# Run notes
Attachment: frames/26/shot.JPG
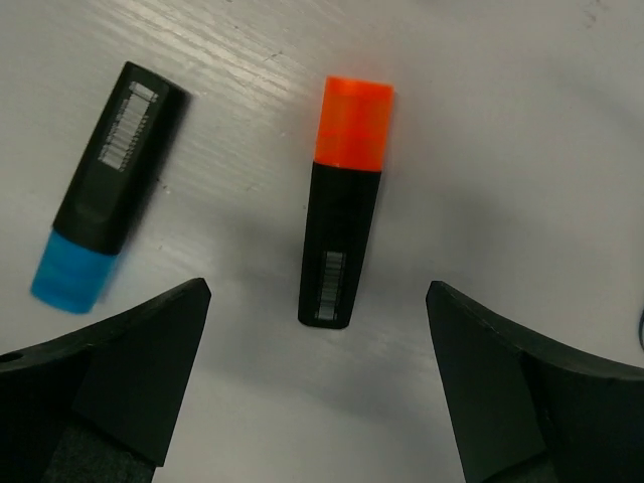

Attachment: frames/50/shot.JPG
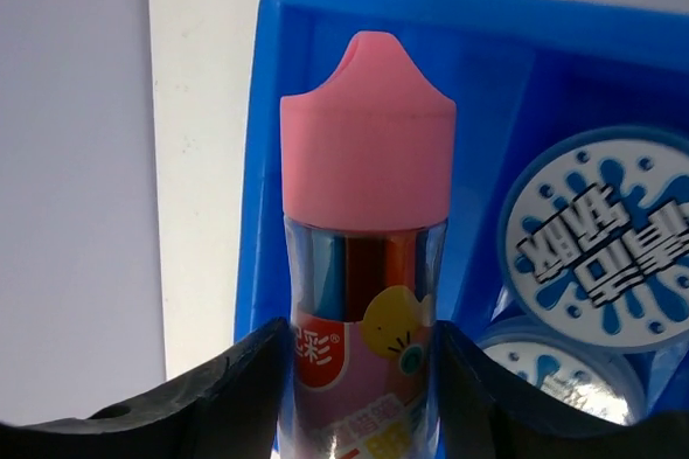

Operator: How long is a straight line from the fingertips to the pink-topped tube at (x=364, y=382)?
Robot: About 3.1 centimetres.
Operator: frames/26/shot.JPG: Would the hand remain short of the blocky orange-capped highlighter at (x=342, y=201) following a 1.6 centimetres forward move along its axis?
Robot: Yes.
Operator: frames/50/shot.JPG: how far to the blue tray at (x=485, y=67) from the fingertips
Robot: About 9.7 centimetres.
